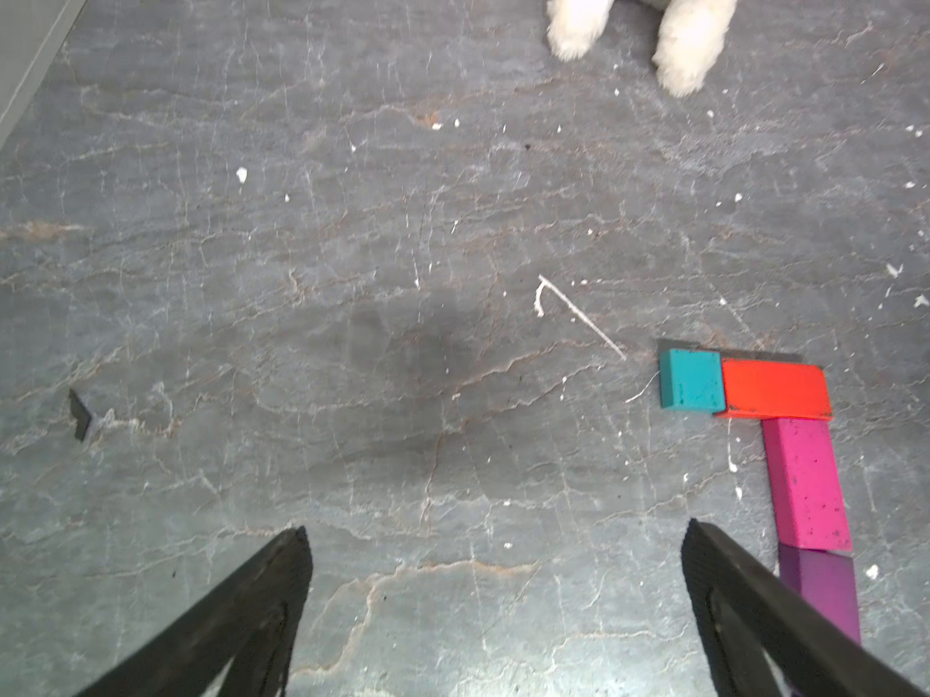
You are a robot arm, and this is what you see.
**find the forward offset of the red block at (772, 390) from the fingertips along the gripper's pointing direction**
4.6 inches forward.

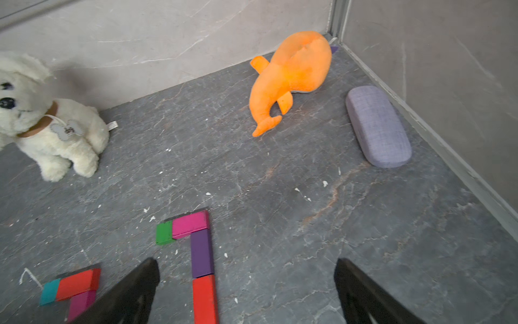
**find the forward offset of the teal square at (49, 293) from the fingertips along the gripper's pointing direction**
4.3 inches forward.

